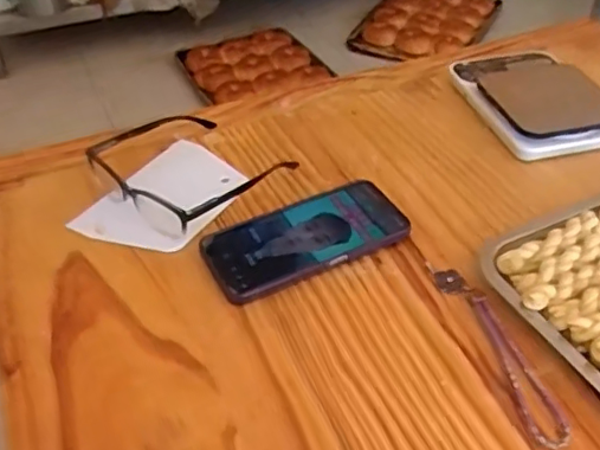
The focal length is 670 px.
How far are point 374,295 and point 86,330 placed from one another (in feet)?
0.690

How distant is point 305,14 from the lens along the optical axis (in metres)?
2.215

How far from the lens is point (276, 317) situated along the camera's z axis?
48.6 centimetres

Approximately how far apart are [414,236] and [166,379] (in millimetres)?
223

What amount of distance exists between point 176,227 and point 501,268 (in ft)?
0.844

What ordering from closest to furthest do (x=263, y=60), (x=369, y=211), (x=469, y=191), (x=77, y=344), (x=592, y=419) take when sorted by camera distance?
1. (x=592, y=419)
2. (x=77, y=344)
3. (x=369, y=211)
4. (x=469, y=191)
5. (x=263, y=60)

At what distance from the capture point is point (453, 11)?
2092mm

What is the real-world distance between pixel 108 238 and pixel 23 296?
3.33 inches

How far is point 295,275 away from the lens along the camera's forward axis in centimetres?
51.1

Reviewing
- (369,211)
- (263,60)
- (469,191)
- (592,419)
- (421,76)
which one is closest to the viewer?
(592,419)

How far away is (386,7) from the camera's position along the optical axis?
204.7cm

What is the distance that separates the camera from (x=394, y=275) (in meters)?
0.517

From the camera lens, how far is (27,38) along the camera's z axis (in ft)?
7.132

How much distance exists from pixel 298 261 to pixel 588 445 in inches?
9.40

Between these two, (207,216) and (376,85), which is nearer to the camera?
(207,216)

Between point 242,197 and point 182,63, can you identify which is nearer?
point 242,197

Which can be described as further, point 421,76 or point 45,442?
point 421,76

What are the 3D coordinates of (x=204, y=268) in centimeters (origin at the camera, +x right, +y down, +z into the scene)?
(-7.5, 3.4, 52.9)

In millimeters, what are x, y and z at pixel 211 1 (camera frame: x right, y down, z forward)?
(-289, -728, 2189)

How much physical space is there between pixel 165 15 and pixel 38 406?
1.962m

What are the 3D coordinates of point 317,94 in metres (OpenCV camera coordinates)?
(0.019, -0.141, 0.721)

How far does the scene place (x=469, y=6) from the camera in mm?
2058

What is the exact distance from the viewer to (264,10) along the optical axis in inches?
87.10
